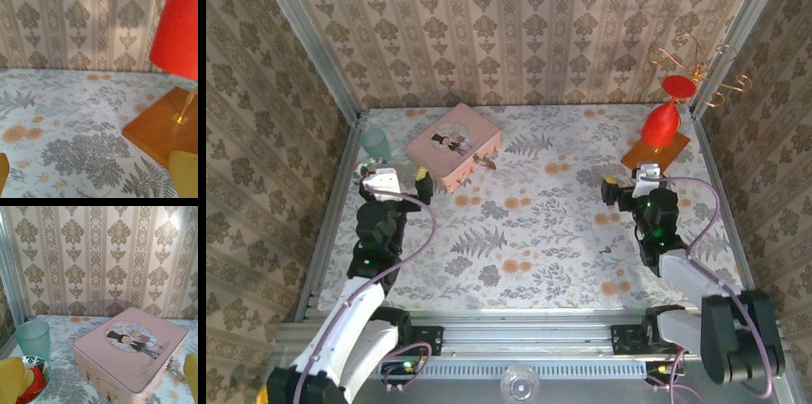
pre-approach fingertip alignment for the red lampshade at pixel (188,37): 83 millimeters to the right, then 62 millimeters up
the red lampshade at pixel (188,37) forward separation from fingertips along the approach axis: 69 millimeters
